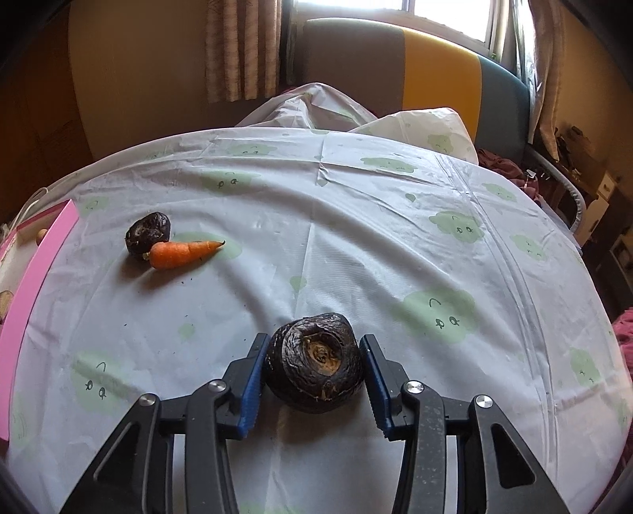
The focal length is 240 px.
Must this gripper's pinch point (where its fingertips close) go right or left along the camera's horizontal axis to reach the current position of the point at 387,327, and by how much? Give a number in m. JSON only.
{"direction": "right", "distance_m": 0.042}

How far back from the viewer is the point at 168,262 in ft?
0.494

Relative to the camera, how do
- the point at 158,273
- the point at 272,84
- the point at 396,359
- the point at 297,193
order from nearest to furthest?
the point at 396,359 → the point at 158,273 → the point at 297,193 → the point at 272,84

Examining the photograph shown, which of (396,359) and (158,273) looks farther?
(158,273)

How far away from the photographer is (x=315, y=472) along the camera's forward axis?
85mm

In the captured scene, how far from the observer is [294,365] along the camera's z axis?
0.308ft

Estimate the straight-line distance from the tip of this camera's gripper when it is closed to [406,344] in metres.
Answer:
0.052

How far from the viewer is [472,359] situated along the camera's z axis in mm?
123

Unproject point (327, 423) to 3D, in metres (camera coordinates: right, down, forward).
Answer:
(0.006, 0.071, 0.102)

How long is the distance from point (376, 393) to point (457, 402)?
3.2 cm

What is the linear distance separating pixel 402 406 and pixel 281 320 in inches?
3.38

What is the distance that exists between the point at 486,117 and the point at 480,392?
1188 millimetres

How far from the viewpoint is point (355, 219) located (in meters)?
0.195

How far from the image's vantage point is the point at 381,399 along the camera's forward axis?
7.5 centimetres

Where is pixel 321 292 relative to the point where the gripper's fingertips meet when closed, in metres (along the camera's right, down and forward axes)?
(0.003, -0.026, 0.023)

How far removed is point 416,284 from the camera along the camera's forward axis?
159 mm

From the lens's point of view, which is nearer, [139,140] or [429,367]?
[429,367]

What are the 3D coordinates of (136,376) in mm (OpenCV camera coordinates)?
(-105, 60, 106)

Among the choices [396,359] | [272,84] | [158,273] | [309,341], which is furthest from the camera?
[272,84]

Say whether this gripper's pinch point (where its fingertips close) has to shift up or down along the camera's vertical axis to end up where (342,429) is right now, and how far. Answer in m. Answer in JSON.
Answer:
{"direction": "down", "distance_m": 0.037}

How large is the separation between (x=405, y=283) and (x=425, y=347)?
48mm

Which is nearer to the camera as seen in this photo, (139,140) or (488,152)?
(488,152)

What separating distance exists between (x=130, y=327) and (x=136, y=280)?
0.042m

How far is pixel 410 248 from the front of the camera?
0.179 m

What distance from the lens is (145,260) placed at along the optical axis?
0.540ft

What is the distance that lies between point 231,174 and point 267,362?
8.23 inches

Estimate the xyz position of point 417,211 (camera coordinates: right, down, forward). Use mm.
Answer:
(100, -62, 215)
